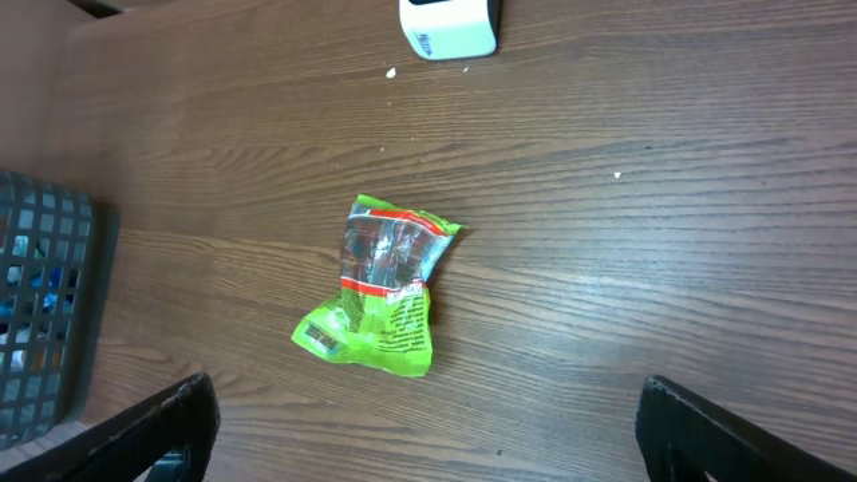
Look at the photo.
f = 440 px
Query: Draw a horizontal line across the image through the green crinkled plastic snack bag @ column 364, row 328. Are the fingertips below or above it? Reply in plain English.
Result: The fingertips appear below the green crinkled plastic snack bag @ column 364, row 328 in the image.
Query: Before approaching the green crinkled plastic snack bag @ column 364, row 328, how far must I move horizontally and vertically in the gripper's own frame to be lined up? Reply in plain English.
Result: Aligning the claw with the green crinkled plastic snack bag @ column 364, row 328 in the gripper's own frame takes 5.7 cm to the left and 17.2 cm down.
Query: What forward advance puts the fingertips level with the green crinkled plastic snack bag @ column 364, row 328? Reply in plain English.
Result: The forward distance from the fingertips along the tool axis to the green crinkled plastic snack bag @ column 364, row 328 is 26.0 cm.
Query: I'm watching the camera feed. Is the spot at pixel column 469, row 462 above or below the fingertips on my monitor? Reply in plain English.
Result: The spot at pixel column 469, row 462 appears below the fingertips in the frame.
